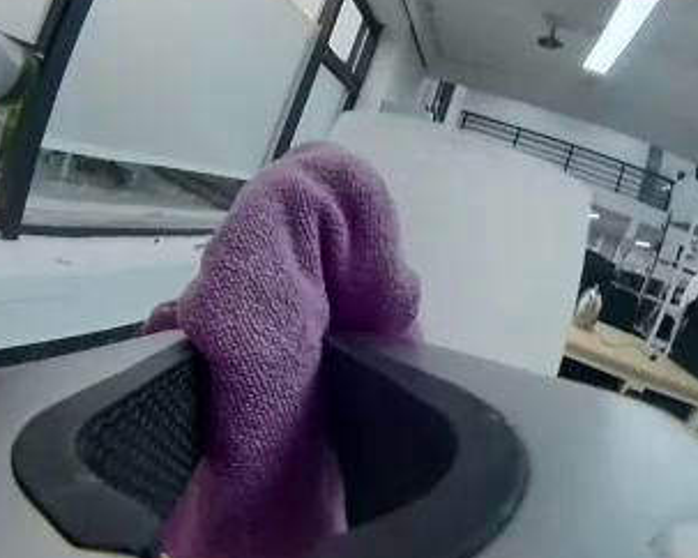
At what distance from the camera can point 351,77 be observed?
107.19 inches

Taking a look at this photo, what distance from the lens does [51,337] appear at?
1.049 metres

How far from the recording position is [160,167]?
152.6 cm

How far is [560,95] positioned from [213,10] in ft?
13.153

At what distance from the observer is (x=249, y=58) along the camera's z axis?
1.658 m

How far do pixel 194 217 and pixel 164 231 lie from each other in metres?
0.307

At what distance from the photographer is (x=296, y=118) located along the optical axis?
2297mm

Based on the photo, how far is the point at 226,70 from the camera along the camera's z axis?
61.11 inches

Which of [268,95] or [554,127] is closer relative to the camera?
[268,95]

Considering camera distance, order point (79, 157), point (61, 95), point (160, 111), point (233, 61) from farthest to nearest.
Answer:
point (233, 61) > point (160, 111) > point (79, 157) > point (61, 95)

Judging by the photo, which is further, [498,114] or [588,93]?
[498,114]

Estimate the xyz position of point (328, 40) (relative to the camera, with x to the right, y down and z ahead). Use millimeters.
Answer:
(-89, -1716, 2150)

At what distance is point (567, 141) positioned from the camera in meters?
5.544

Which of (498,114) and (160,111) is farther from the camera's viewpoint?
(498,114)

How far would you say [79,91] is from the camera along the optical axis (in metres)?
0.926

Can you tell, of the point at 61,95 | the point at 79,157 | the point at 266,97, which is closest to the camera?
the point at 61,95

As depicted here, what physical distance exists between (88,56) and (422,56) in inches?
144.64

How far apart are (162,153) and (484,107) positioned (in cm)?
636.0

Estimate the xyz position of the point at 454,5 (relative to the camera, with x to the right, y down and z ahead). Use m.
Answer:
(1.115, -2.376, 2.557)

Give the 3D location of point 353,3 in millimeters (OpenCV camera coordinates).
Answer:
(144, -2284, 2364)

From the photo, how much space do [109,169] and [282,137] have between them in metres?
1.308

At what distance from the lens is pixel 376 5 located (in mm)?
2456

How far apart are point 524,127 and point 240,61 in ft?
19.580
